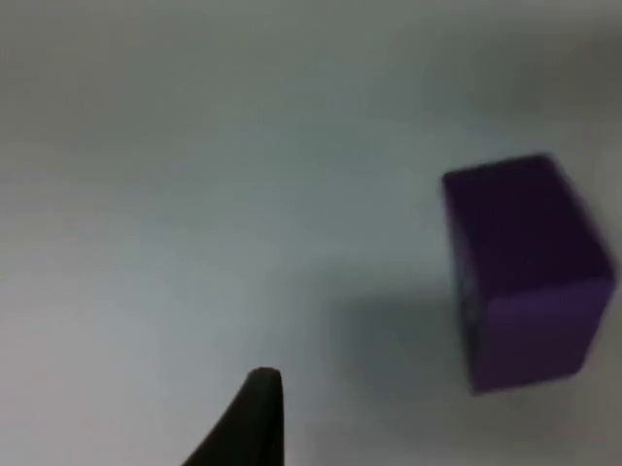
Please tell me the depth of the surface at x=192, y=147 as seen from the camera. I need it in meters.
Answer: Roughly 0.157 meters from the viewpoint.
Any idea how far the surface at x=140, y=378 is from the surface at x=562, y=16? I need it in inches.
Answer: It's about 5.8 inches.
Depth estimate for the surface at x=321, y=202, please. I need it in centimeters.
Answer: Looks like 15.8 centimeters.
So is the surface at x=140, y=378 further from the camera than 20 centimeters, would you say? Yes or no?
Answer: no
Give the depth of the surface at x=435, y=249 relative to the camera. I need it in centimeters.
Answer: Roughly 16.2 centimeters.
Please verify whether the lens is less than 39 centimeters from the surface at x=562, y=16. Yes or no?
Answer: yes
